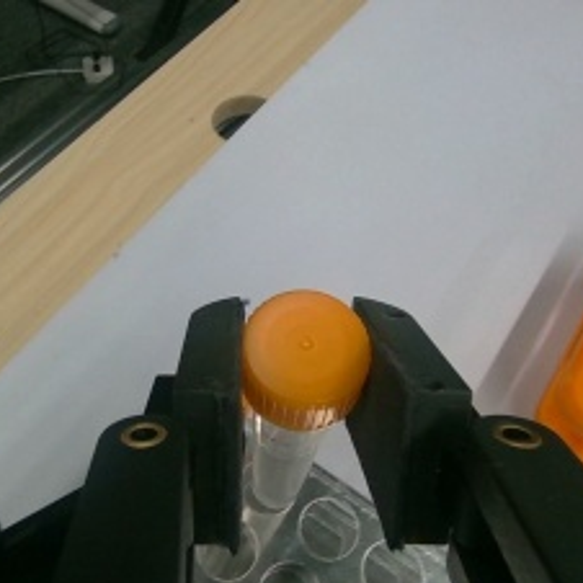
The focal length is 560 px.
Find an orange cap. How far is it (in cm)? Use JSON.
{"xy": [308, 341], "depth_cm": 9.1}
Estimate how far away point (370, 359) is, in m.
0.09
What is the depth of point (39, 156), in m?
1.23
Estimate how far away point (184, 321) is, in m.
0.30
